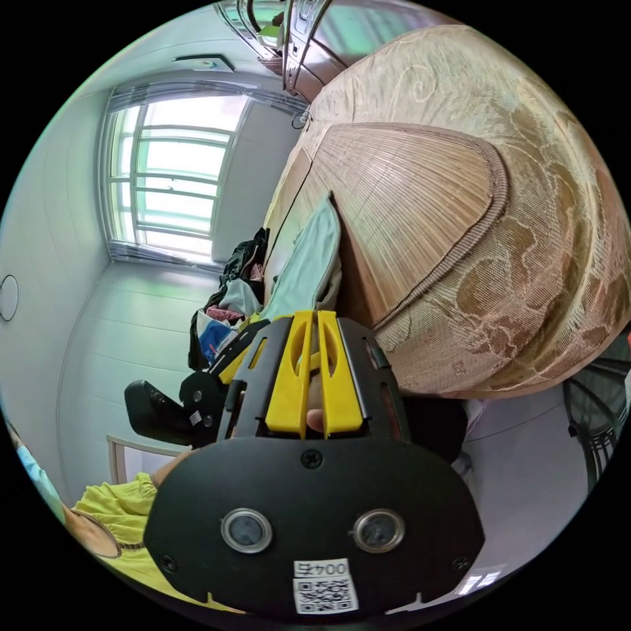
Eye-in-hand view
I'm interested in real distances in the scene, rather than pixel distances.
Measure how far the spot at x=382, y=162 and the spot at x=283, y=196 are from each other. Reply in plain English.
They're about 1.038 metres apart.
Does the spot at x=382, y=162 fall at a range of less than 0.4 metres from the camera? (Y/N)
Y.
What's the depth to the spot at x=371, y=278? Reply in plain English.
Maybe 0.235 metres.
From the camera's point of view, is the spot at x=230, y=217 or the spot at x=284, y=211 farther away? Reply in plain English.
The spot at x=230, y=217 is the farther one.
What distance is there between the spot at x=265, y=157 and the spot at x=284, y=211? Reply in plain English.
My estimate is 1.452 metres.
